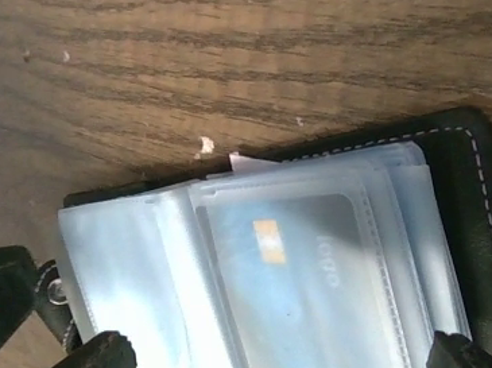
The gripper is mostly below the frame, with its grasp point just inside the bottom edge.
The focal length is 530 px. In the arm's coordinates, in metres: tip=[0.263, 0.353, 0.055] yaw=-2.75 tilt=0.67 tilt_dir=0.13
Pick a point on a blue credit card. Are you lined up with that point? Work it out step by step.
Blue credit card: pixel (316, 337)
Spot straight below the gripper: (349, 311)
Error right in the picture ≈ -0.009 m
Error up in the picture ≈ -0.010 m
Picture right, in the arm's axes = (cos(yaw), sin(yaw)) = (cos(-2.75), sin(-2.75)) = (-0.924, -0.382)
Picture up, in the arm's axes = (-sin(yaw), cos(yaw)) = (0.382, -0.924)
Move = error right * picture right + error up * picture up = -0.009 * (-0.924, -0.382) + (-0.010) * (0.382, -0.924) = (0.004, 0.013) m
Goal = tip + move = (0.263, 0.353) + (0.004, 0.013) = (0.267, 0.366) m
Distance to move = sqrt(0.004^2 + 0.013^2) = 0.014 m
Lined up (within 0.02 m)? 0.014 < 0.02, so yes
